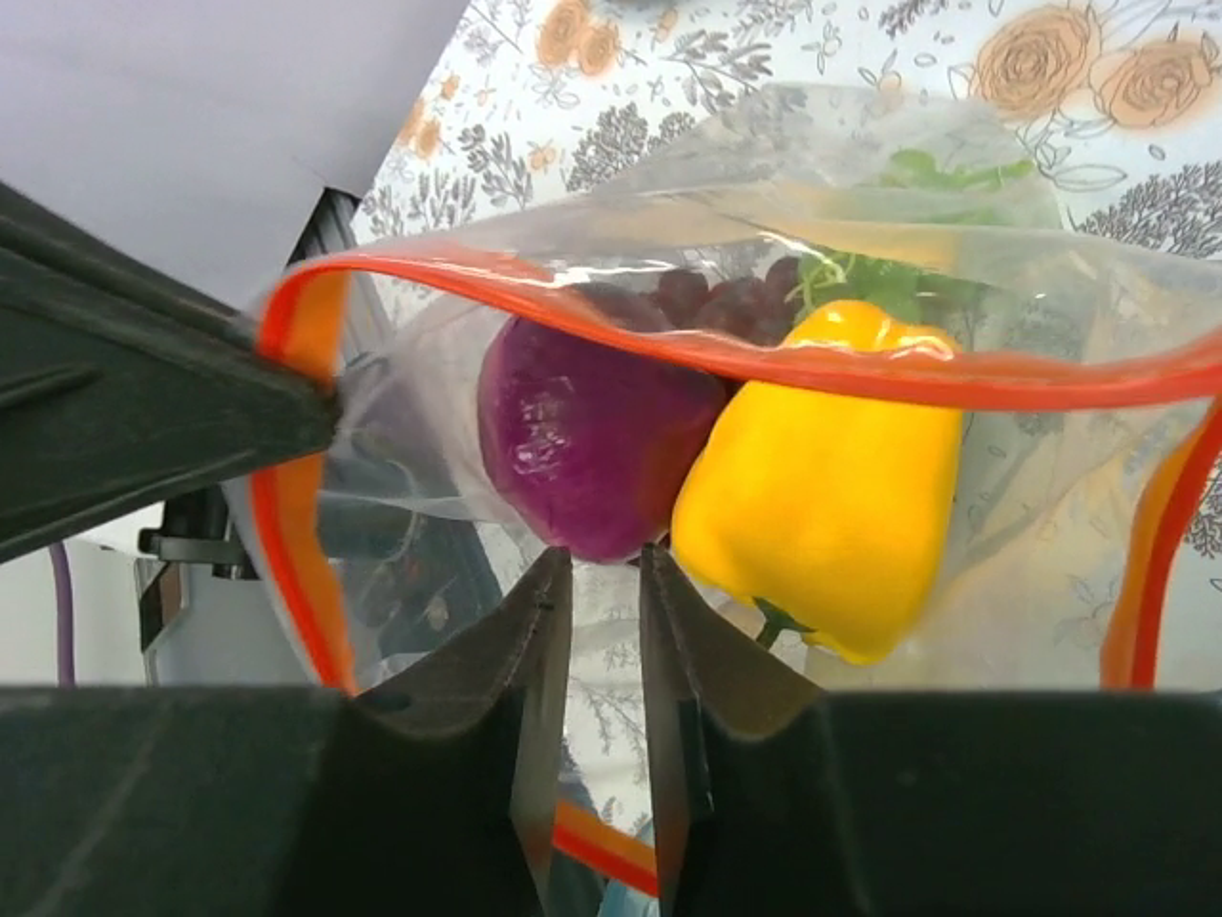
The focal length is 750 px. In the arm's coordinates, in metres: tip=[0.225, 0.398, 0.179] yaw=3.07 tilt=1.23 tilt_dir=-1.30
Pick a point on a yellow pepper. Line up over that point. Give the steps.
Yellow pepper: at (812, 511)
Where the gripper would land: (743, 577)
Offset right in the picture ≈ 0.018 m
Offset up in the picture ≈ 0.014 m
Picture right, in the arm's axes = (cos(yaw), sin(yaw)) = (cos(3.07), sin(3.07)) = (-0.997, 0.072)
Picture up, in the arm's axes = (-sin(yaw), cos(yaw)) = (-0.072, -0.997)
Move = offset right × picture right + offset up × picture up = 0.018 × (-0.997, 0.072) + 0.014 × (-0.072, -0.997) = (-0.019, -0.013) m
New position = tip + move = (0.225, 0.398) + (-0.019, -0.013) = (0.206, 0.385) m
Length of the move = √((-0.019)² + (-0.013)²) = 0.023 m
Lined up before the move (within 0.02 m)? 0.023 ≥ 0.02, so no
